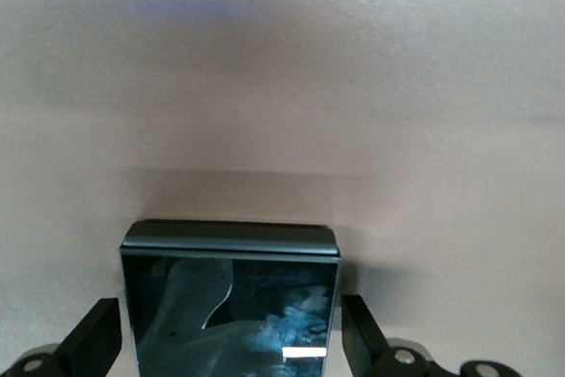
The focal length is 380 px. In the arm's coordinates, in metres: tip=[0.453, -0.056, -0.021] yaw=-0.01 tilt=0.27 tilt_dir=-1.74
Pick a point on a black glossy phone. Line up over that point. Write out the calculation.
Black glossy phone: at (230, 320)
Spot straight below the gripper: (231, 303)
Error right in the picture ≈ 0.004 m
Error up in the picture ≈ 0.019 m (measured parallel to the ground, though from here the point appears below the landing spot)
Picture right, in the arm's axes = (cos(yaw), sin(yaw)) = (cos(-0.01), sin(-0.01)) = (1.000, -0.010)
Picture up, in the arm's axes = (-sin(yaw), cos(yaw)) = (0.010, 1.000)
Move = error right × picture right + error up × picture up = 0.004 × (1.000, -0.010) + 0.019 × (0.010, 1.000) = (0.004, 0.019) m
Goal = tip + move = (0.453, -0.056) + (0.004, 0.019) = (0.457, -0.037) m
Distance to move = √(0.004² + 0.019²) = 0.019 m
Already lined up (within 0.02 m)? 0.019 < 0.02, so yes
